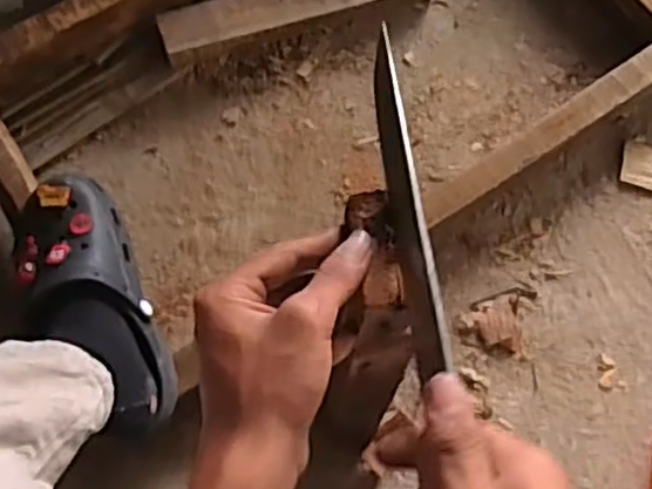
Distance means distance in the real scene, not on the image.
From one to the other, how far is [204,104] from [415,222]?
0.594 m

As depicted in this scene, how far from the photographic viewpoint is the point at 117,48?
92.9 centimetres

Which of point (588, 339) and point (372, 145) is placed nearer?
point (588, 339)

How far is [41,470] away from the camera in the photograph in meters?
0.562

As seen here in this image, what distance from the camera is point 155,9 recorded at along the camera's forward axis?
928 millimetres

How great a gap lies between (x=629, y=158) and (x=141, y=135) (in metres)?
0.567

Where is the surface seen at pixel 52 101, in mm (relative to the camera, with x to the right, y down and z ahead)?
(-322, -170, 921)

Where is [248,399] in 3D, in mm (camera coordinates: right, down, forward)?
(-35, 68, 365)

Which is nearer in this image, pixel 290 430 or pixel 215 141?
pixel 290 430

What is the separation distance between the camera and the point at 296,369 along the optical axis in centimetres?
36.4

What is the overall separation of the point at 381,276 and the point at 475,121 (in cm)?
54.6

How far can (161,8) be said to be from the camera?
0.935 meters

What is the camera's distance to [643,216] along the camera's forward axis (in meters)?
0.866

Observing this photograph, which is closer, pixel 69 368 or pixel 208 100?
pixel 69 368

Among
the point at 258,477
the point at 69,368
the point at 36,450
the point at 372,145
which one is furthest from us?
the point at 372,145

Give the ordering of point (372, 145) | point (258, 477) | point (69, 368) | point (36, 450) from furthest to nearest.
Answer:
point (372, 145), point (69, 368), point (36, 450), point (258, 477)

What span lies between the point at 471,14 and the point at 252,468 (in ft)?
2.500

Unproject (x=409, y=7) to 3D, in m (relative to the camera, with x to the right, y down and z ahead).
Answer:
(0.108, -0.304, 0.977)

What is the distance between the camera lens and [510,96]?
92.7 cm

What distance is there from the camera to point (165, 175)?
2.966ft

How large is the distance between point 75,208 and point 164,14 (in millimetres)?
313

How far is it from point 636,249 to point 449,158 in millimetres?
225

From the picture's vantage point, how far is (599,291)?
32.80 inches
